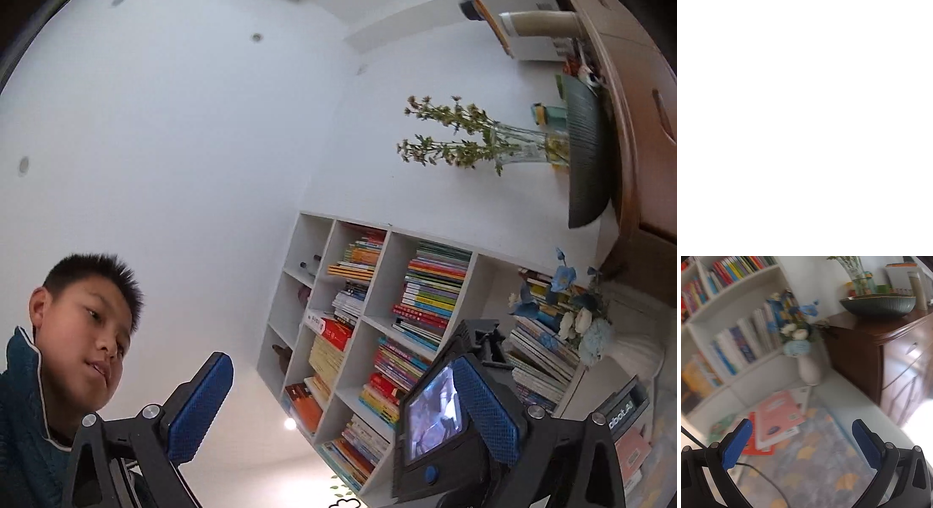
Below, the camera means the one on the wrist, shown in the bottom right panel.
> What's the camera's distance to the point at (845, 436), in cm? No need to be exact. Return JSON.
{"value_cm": 31}
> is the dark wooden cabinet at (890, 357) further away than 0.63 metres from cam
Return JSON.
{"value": false}
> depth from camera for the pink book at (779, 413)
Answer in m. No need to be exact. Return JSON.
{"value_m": 0.48}
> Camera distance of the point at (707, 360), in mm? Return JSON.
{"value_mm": 409}
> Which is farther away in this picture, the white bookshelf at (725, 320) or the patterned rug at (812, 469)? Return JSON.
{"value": "white bookshelf"}
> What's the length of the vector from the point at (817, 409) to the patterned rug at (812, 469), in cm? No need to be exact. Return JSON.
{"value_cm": 22}
